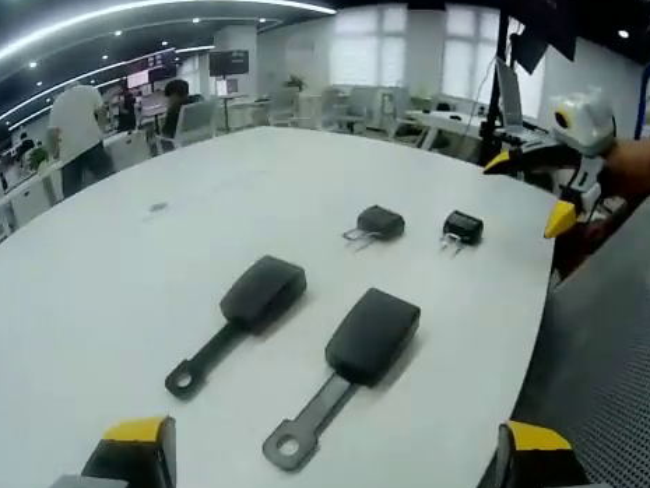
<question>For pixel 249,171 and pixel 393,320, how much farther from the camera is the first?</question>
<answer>~0.364 m</answer>
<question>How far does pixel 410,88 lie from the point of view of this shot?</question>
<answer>~3.570 m</answer>
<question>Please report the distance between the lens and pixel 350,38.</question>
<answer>~3.671 m</answer>
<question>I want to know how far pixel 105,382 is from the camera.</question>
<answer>~0.174 m</answer>
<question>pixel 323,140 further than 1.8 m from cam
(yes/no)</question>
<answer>no</answer>
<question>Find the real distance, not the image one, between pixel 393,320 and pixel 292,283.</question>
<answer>~0.096 m</answer>
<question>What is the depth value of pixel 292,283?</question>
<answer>~0.259 m</answer>
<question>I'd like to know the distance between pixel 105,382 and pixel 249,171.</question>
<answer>~0.476 m</answer>
